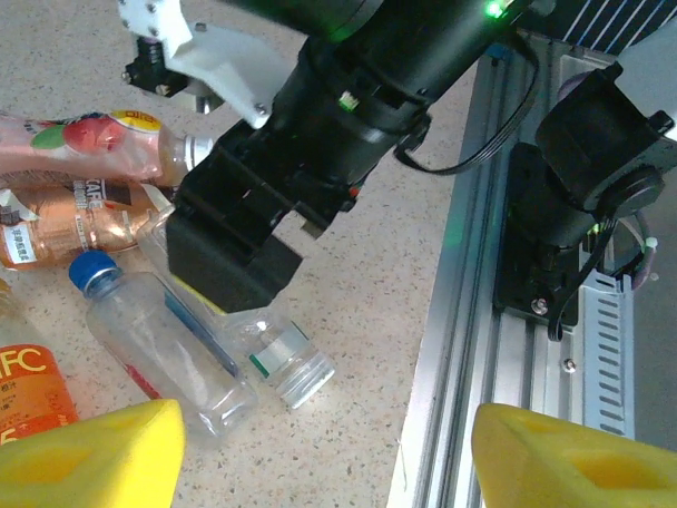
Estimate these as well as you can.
[request] Give the depth of the orange NFC bottle at [9, 380] relative to the camera.
A: 47.4 centimeters B: 24.3 centimeters
[reply] B
[request] Which side of the fingers is the orange NFC bottle at [9, 380] on, and how far over?
A: right 18.0 centimeters B: left 18.0 centimeters
[reply] B
